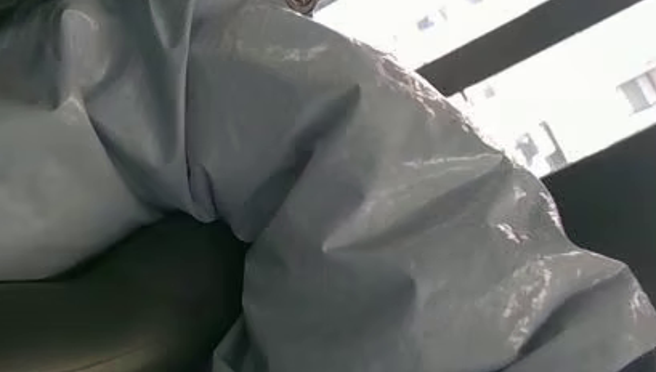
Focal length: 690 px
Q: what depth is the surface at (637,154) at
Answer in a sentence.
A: That's 1.1 feet.
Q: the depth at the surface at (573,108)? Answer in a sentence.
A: It's roughly 9.7 feet from the lens.
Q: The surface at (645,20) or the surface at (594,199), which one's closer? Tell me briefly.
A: The surface at (594,199), I think.
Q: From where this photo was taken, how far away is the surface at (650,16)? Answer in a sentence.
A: The surface at (650,16) sits about 9.3 feet away.
